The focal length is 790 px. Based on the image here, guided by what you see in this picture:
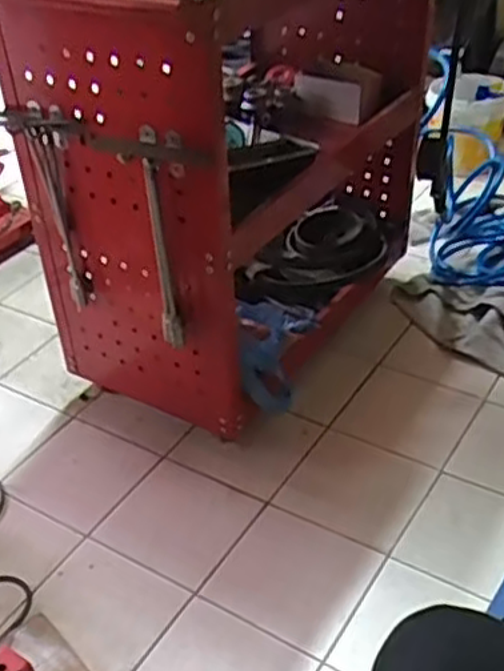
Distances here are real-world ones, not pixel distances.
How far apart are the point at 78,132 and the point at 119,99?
0.084m

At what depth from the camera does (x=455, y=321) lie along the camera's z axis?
1.664 meters

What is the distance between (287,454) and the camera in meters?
1.345

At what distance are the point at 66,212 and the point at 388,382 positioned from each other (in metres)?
0.691

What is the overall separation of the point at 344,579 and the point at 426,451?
314 mm

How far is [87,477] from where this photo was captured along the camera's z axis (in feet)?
4.296

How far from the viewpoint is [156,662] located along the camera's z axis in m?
1.014

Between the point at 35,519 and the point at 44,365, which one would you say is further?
the point at 44,365

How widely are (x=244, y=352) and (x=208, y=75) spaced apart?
0.450 metres

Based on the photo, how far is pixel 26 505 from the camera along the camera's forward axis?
4.079 feet

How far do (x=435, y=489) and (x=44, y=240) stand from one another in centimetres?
74.4

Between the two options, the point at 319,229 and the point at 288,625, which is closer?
the point at 288,625

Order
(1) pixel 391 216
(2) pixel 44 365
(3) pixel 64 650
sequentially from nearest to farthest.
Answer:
(3) pixel 64 650
(2) pixel 44 365
(1) pixel 391 216

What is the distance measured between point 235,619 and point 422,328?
2.615 ft

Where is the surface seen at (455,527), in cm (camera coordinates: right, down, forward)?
(31.0, 29.6, 120.9)

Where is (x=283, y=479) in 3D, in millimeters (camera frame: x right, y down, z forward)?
(52, 241, 1301)

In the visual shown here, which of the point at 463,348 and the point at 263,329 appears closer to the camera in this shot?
the point at 263,329

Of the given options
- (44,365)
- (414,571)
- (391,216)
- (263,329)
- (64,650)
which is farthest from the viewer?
(391,216)

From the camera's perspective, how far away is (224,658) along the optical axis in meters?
1.024

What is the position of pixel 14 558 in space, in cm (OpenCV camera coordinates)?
(-36.1, 33.9, 115.5)

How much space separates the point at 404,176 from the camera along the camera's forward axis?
5.633ft

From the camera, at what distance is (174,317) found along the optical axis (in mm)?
1131

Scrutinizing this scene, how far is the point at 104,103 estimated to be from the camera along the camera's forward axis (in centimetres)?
103.3
